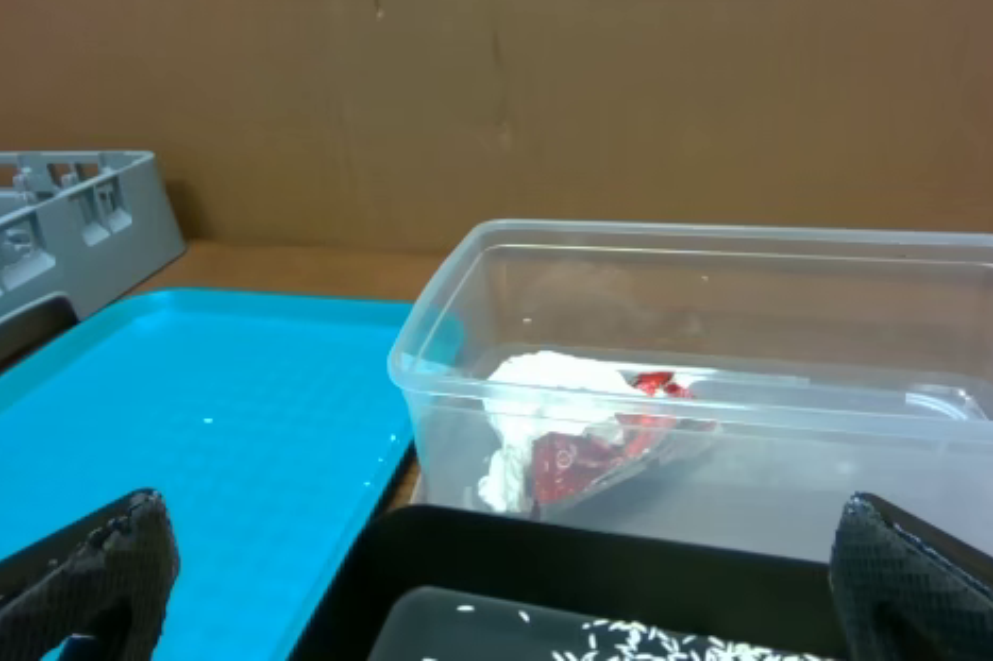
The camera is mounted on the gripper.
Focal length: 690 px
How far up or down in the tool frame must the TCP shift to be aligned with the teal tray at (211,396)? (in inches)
down 7.5
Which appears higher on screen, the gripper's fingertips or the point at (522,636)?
the gripper's fingertips
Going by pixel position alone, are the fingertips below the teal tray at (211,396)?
yes
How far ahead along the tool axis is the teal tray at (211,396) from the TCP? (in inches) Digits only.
12.2
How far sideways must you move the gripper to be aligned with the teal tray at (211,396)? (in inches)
left 7.6
